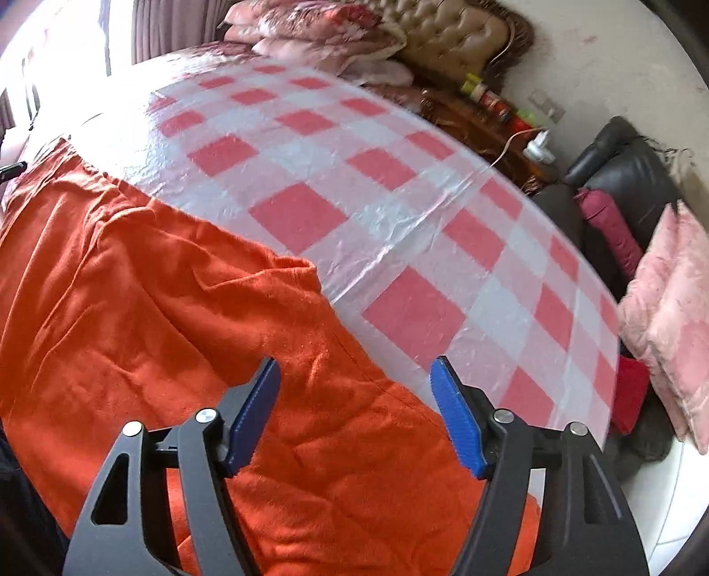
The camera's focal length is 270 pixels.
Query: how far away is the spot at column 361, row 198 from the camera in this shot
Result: 21.6 cm.
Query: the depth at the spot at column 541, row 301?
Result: 21.5 cm.
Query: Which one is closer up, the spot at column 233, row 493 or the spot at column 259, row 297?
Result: The spot at column 233, row 493.
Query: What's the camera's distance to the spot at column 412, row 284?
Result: 18.6 cm.
